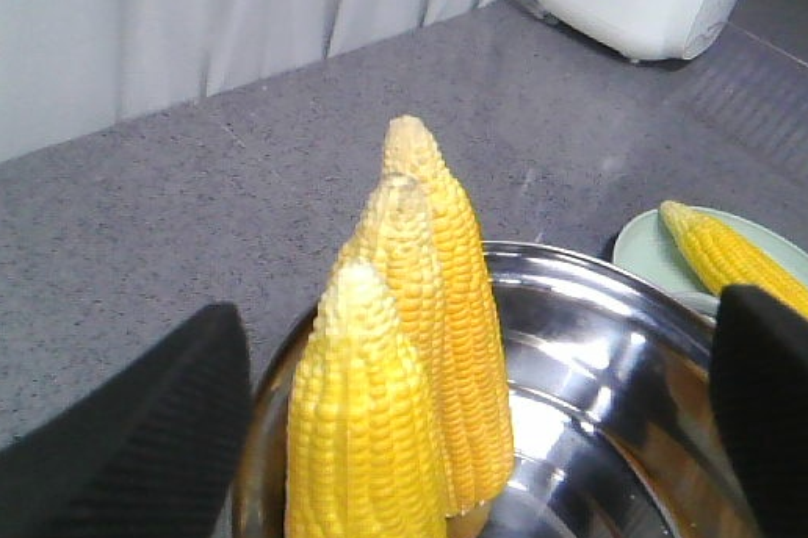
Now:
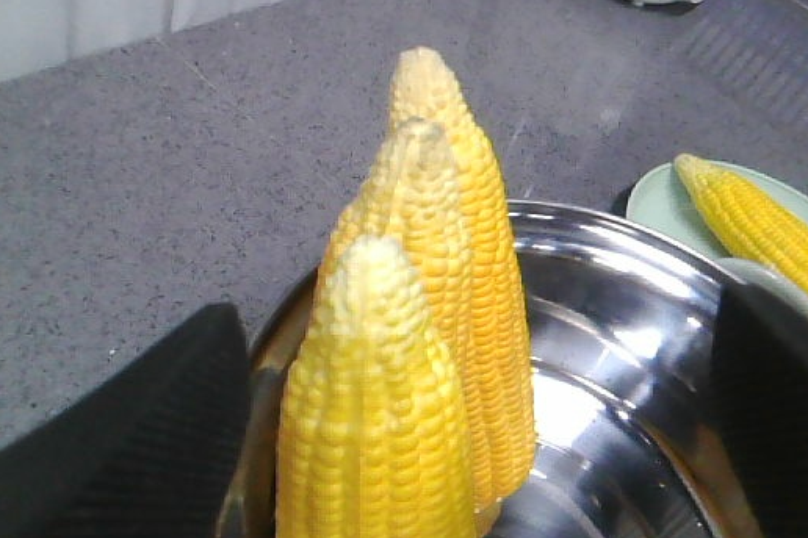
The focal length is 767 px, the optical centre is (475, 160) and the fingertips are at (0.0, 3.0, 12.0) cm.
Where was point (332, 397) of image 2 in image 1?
[326, 384]
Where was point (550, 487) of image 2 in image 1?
[529, 496]
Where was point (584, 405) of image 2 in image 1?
[555, 421]
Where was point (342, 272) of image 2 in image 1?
[332, 289]
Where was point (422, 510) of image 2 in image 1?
[395, 476]
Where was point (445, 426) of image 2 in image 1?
[413, 409]
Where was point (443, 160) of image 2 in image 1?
[417, 205]
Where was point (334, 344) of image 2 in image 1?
[327, 344]
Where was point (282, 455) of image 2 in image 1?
[291, 435]
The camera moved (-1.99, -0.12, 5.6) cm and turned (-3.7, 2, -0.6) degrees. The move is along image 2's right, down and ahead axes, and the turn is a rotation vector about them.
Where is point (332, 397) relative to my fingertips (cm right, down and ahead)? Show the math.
Same point in image 1: (326, 384)
Lens distortion: small
With the camera's turn undone = (326, 384) rotated by (3.7, -2, 0.6) degrees = (299, 331)
Parallax in y = 331 - 397 = -66 px
Pixels from centre = 331 - 160 = 171 px
Depth = (focal length * move down - pixels from centre * move ahead) / parallax = (767 * (-0.12) - 171 * 5.6) / (-66) = (-92.04 - 957.6) / (-66) = -1049.64 / (-66) = 15.9 cm
Right of the camera = (x - centre x) * depth / focal length = (332 - 475) * 15.9 / 767 = -3.0 cm
Down from the camera = (y - centre y) * depth / focal length = (397 - 160) * 15.9 / 767 = 4.9 cm
Offset = (right, down, depth) - fingertips = (-3.0, 4.9, 15.9) - (0.0, 3.0, 12.0) = (-3.0, 1.9, 3.9) cm
If I closed now, would that point be between the fingertips? no
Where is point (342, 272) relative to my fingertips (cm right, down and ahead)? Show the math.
Same point in image 1: (332, 289)
Lens distortion: small
With the camera's turn undone = (332, 289) rotated by (3.7, -2, 0.6) degrees = (304, 238)
Parallax in x = 304 - 342 = -38 px
Pixels from centre = 304 - 475 = -171 px
Depth = (focal length * move right - pixels from centre * move ahead) / parallax = (767 * (-1.99) - (-171) * 5.6) / (-38) = (-1526.33 - (-957.6)) / (-38) = -568.73 / (-38) = 15.0 cm
Right of the camera = (x - centre x) * depth / focal length = (342 - 475) * 15.0 / 767 = -2.6 cm
Down from the camera = (y - centre y) * depth / focal length = (272 - 160) * 15.0 / 767 = 2.2 cm
Offset = (right, down, depth) - fingertips = (-2.6, 2.2, 15.0) - (0.0, 3.0, 12.0) = (-2.6, -0.8, 3.0) cm
If I closed now, would that point be between the fingertips? no
